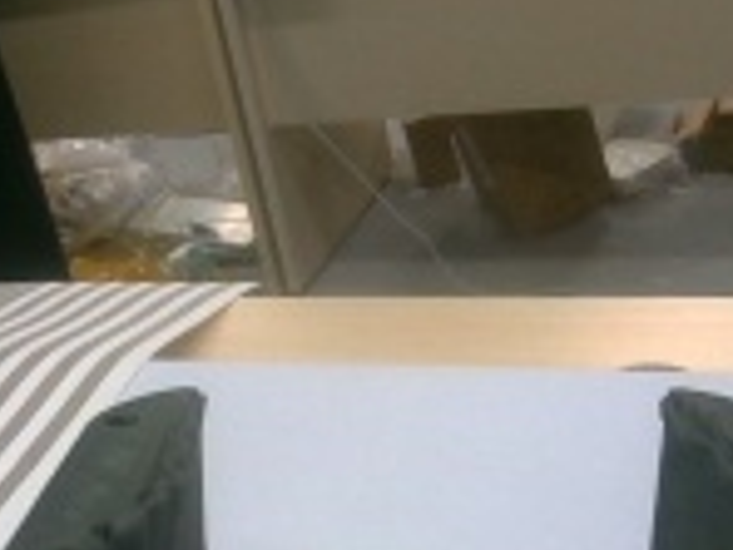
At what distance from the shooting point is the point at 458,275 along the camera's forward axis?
6.546ft

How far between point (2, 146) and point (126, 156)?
117.7 centimetres

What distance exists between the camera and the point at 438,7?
5.592 feet

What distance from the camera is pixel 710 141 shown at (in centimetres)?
220.2

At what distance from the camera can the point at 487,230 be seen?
84.30 inches

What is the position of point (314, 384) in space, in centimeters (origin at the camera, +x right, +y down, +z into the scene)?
(-2.3, 4.8, 46.7)

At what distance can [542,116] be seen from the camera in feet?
6.483

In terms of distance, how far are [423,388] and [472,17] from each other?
1.329m

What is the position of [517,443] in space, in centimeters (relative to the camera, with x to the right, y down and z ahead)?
(5.7, 6.4, 40.5)

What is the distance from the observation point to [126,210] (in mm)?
2390

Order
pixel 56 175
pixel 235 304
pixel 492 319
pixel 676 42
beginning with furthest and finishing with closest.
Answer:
pixel 56 175, pixel 676 42, pixel 235 304, pixel 492 319

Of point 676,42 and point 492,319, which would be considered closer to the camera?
point 492,319

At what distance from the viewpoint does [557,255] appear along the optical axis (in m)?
2.004

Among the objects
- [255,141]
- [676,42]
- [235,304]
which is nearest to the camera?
[235,304]

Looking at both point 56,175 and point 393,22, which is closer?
point 393,22

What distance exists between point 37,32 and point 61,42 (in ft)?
0.155

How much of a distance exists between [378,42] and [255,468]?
4.655ft

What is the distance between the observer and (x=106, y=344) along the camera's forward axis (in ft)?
1.779

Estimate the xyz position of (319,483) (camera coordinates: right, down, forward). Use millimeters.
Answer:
(-18, 79, 404)

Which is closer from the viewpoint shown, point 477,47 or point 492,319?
point 492,319

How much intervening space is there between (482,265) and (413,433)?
160.9 centimetres

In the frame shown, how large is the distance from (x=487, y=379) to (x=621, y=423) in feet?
0.211

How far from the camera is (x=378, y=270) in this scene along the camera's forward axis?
2.087m
